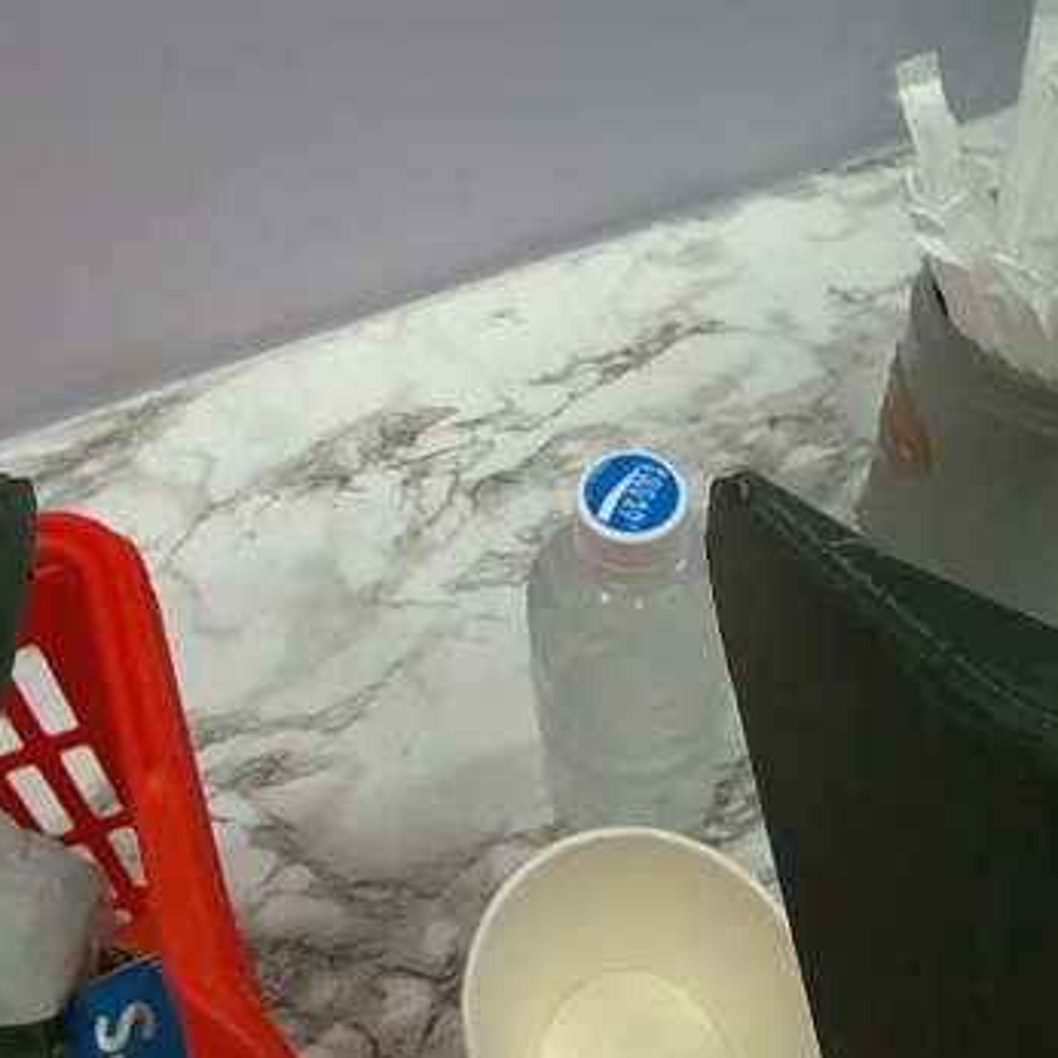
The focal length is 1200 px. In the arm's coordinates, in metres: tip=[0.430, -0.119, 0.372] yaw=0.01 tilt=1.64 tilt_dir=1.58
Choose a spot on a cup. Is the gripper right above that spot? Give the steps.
Cup: at (634, 952)
Spot straight below the gripper: (494, 1008)
Offset right in the image ≈ 0.040 m
Offset up in the image ≈ 0.033 m
Image right, in the arm's axes = (cos(yaw), sin(yaw)) = (cos(0.01), sin(0.01)) = (1.000, 0.010)
Image up, in the arm's axes = (-sin(yaw), cos(yaw)) = (-0.010, 1.000)
Move = offset right × image right + offset up × image up = 0.040 × (1.000, 0.010) + 0.033 × (-0.010, 1.000) = (0.040, 0.033) m
New position = tip + move = (0.430, -0.119) + (0.040, 0.033) = (0.470, -0.086) m
Length of the move = √(0.040² + 0.033²) = 0.052 m
Lined up (within 0.02 m)? 0.052 ≥ 0.02, so no
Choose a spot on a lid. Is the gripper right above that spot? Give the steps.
Lid: at (634, 490)
Spot straight below the gripper: (494, 1008)
Offset right in the image ≈ 0.047 m
Offset up in the image ≈ 0.101 m
Image right, in the arm's axes = (cos(yaw), sin(yaw)) = (cos(0.01), sin(0.01)) = (1.000, 0.010)
Image up, in the arm's axes = (-sin(yaw), cos(yaw)) = (-0.010, 1.000)
Move = offset right × image right + offset up × image up = 0.047 × (1.000, 0.010) + 0.101 × (-0.010, 1.000) = (0.046, 0.101) m
New position = tip + move = (0.430, -0.119) + (0.046, 0.101) = (0.476, -0.018) m
Length of the move = √(0.046² + 0.101²) = 0.111 m
Lined up (within 0.02 m)? 0.111 ≥ 0.02, so no
